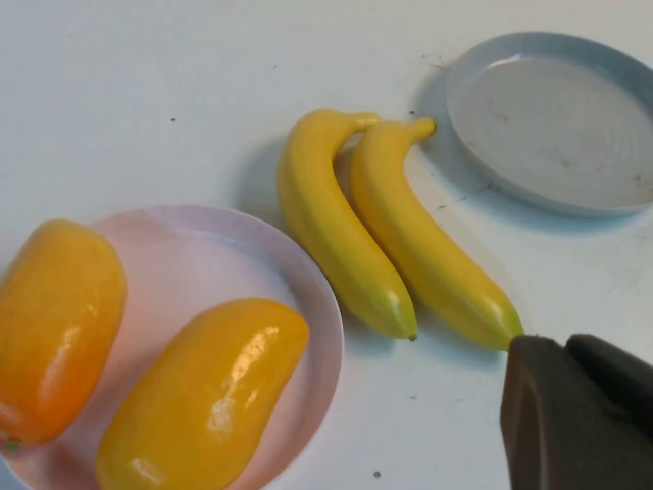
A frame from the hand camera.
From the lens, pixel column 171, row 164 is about 42.8 cm away.
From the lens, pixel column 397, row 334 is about 33.6 cm away.
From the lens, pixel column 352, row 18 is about 53.5 cm away.
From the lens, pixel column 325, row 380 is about 32.8 cm away.
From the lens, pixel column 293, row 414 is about 32.3 cm away.
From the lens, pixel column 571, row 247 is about 39.7 cm away.
